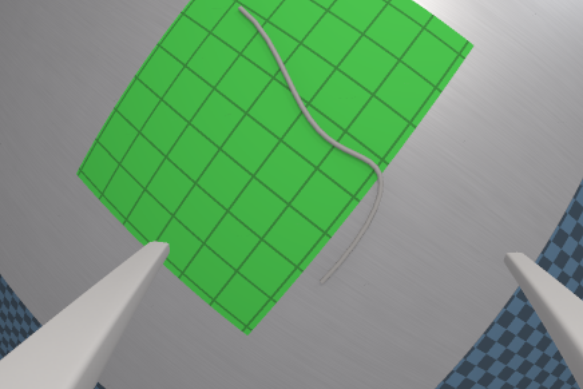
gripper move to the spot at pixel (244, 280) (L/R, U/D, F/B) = 3.2 in left, then 6.9 in down, then 8.0 in forward
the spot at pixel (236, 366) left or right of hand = left
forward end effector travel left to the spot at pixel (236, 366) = 6.6 in
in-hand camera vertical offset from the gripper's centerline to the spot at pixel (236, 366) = 10.9 in down
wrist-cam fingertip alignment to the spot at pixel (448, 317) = 5.2 in right, then 8.0 in down
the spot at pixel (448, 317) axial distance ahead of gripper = 6.9 in
